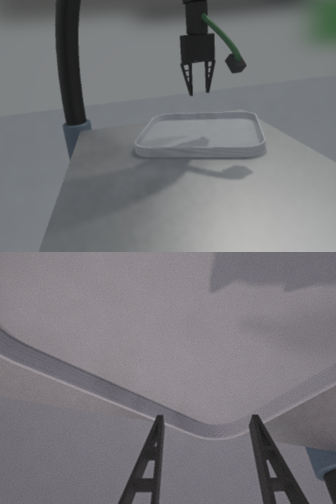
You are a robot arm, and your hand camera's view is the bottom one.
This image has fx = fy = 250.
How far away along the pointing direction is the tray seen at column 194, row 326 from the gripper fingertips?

112mm.

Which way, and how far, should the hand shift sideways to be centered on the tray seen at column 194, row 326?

Left 5mm.

